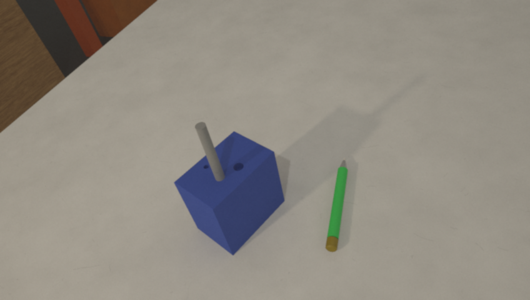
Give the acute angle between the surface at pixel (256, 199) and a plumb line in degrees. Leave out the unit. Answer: 0
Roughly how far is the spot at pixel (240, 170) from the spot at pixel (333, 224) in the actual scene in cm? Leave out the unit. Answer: 9.6
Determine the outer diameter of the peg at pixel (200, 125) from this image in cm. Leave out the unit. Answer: 0.8
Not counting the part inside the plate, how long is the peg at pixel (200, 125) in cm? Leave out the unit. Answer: 5.8
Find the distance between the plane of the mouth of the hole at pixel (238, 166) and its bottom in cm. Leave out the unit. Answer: 0.7
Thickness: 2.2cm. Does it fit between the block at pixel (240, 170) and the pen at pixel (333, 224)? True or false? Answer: True.
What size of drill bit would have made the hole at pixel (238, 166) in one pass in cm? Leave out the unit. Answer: 0.9
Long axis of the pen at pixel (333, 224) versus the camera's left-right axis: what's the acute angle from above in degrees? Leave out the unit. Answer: 76
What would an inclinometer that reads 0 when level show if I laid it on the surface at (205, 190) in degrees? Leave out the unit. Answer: 0
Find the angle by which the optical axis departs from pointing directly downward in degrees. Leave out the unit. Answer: 46
